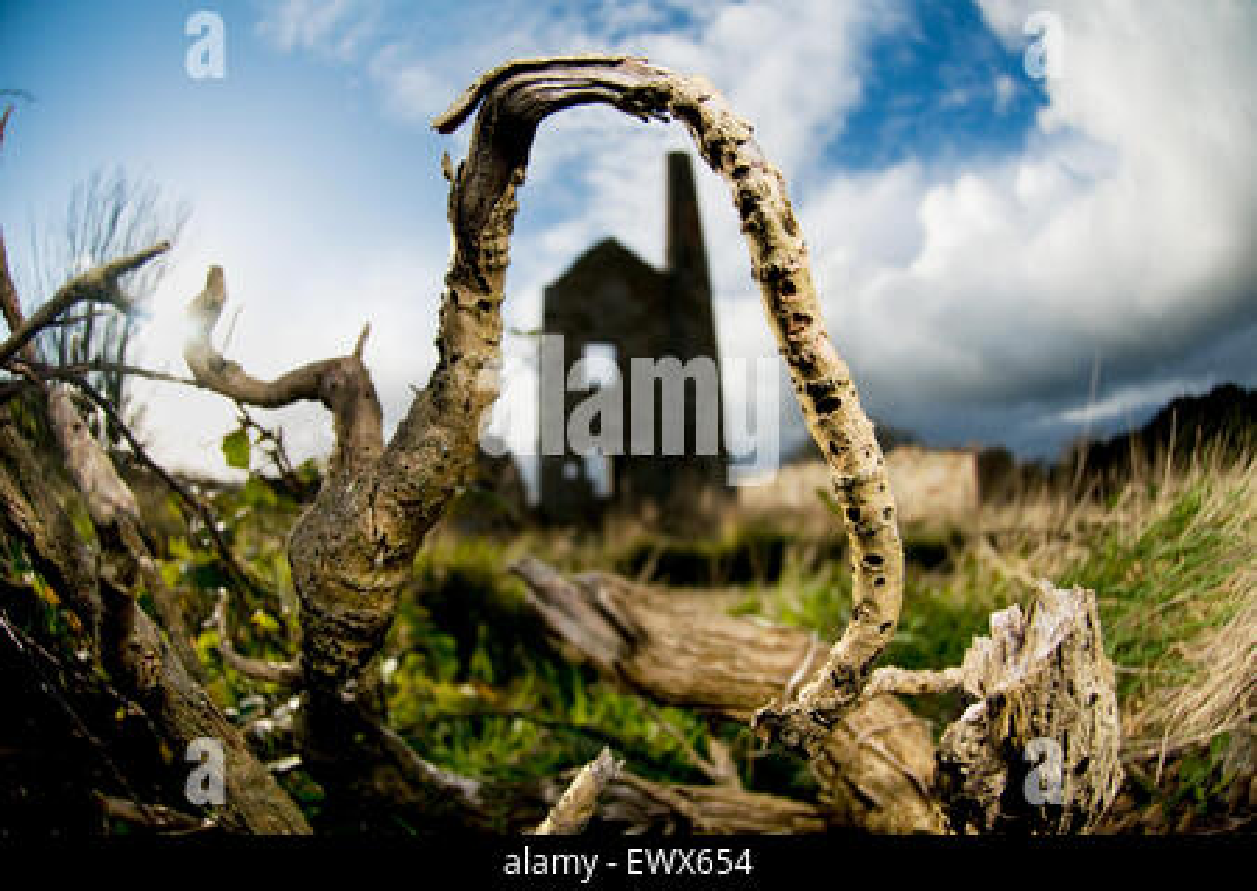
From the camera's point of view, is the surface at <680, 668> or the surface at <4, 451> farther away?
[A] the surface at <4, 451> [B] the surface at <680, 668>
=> [B]
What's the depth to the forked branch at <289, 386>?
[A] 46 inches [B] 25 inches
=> [A]
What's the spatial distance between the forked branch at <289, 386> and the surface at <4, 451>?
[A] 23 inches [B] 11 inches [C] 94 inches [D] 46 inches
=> [B]
